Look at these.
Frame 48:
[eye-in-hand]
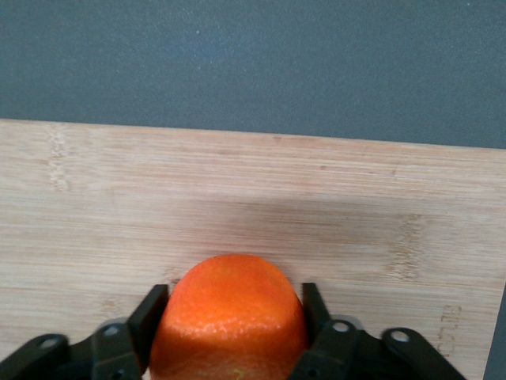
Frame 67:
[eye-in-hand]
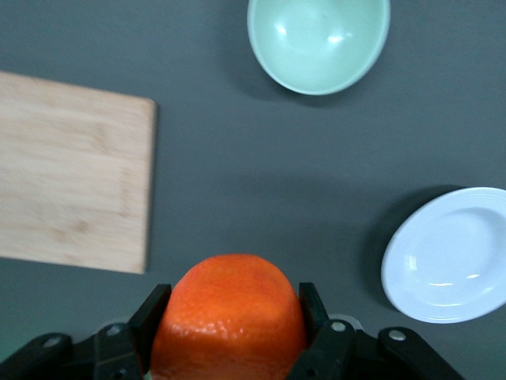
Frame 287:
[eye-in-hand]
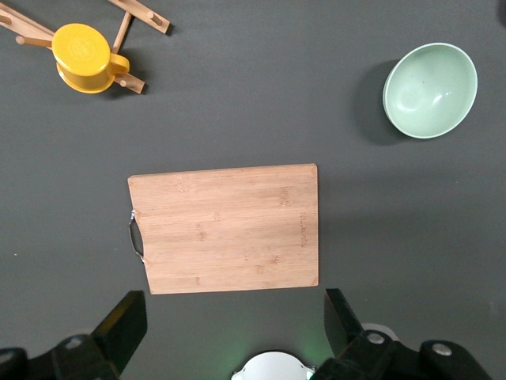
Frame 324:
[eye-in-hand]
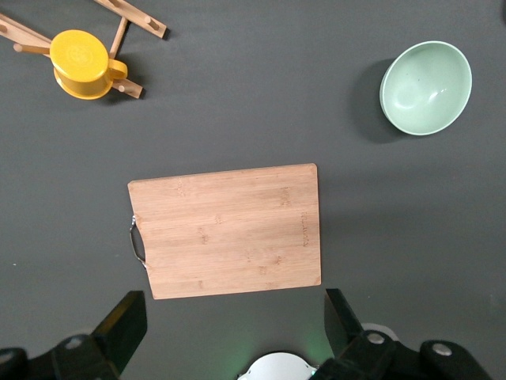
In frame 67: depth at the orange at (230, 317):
109 mm
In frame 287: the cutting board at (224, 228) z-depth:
558 mm
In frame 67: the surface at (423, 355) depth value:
94 mm
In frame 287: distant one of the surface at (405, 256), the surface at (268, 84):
the surface at (405, 256)
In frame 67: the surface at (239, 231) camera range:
426 mm
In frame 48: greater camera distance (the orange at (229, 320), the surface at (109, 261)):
the surface at (109, 261)
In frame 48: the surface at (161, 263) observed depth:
165 mm
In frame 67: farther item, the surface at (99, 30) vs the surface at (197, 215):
the surface at (197, 215)
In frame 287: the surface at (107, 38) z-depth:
478 mm
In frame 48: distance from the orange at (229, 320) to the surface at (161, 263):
68 mm
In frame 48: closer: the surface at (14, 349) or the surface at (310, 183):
the surface at (310, 183)
